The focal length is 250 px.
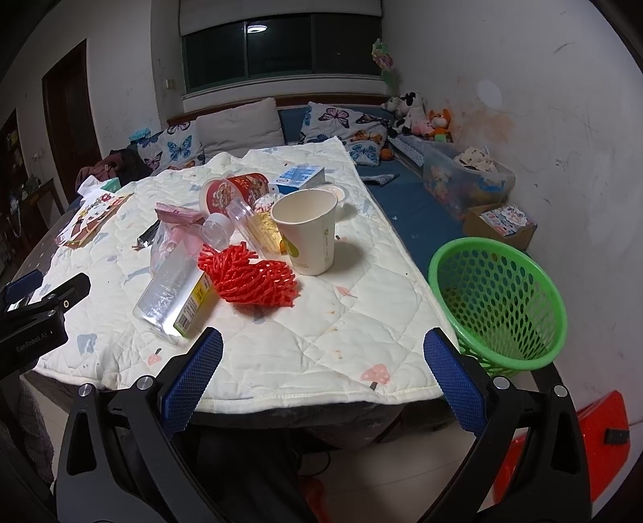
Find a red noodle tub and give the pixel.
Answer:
(236, 193)

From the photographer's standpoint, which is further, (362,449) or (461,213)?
(461,213)

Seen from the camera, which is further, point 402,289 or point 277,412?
point 402,289

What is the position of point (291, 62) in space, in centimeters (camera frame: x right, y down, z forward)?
(-31.4, -198.0, 189.2)

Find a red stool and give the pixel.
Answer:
(606, 462)

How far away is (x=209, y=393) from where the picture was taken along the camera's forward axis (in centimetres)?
18.1

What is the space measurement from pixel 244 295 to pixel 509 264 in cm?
46.6

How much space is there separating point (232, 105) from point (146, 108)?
79.7 cm

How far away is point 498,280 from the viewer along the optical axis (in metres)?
0.41

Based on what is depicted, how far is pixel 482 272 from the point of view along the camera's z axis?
1.394 feet

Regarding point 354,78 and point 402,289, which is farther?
point 354,78

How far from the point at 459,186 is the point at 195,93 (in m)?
2.50

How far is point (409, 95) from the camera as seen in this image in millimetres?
1359

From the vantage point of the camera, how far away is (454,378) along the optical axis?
0.246ft

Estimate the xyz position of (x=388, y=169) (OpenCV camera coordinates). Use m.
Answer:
(0.401, -0.555, 1.424)

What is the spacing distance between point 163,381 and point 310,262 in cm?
22.2

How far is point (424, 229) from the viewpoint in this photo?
2.958 feet

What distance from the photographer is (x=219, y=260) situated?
0.23 metres

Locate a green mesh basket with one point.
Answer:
(498, 297)

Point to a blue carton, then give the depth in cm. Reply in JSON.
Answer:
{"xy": [299, 179], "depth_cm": 42.1}

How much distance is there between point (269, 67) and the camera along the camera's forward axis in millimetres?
1902
